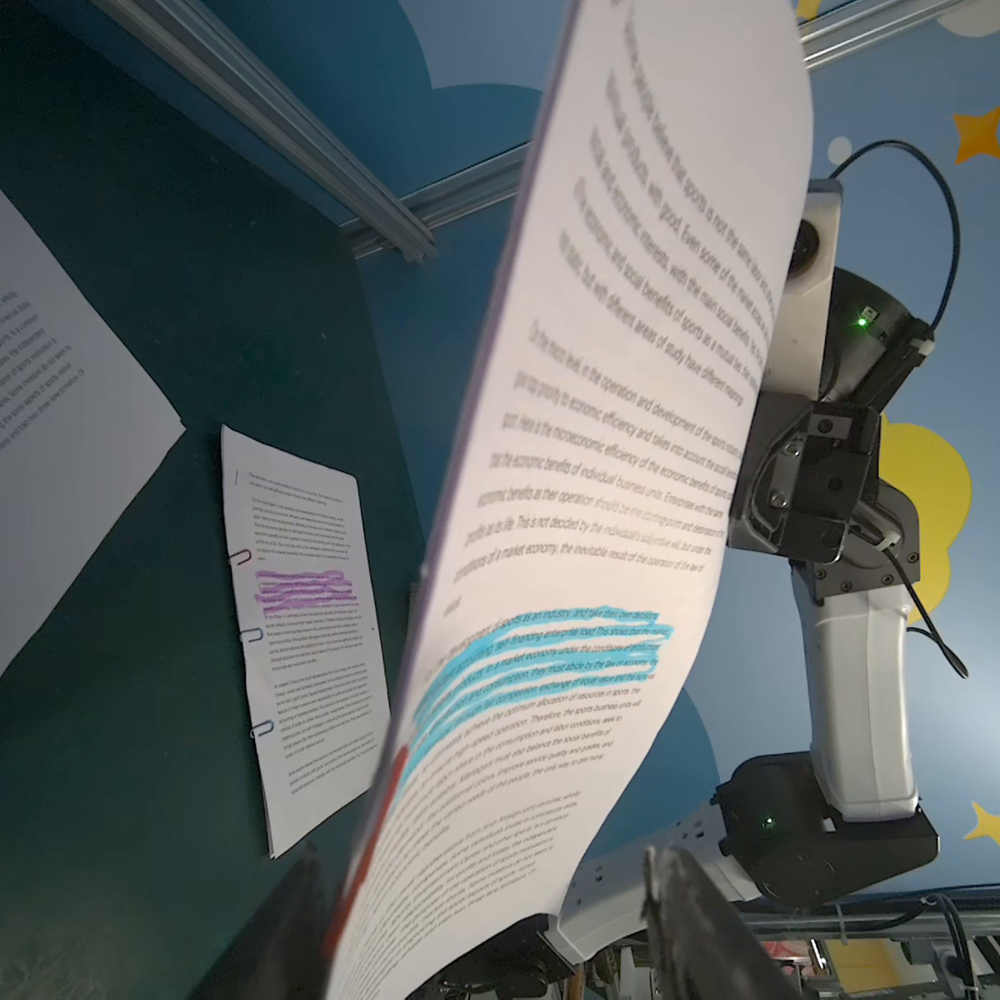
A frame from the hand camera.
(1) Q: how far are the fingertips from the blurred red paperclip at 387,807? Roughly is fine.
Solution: My estimate: 3 centimetres.
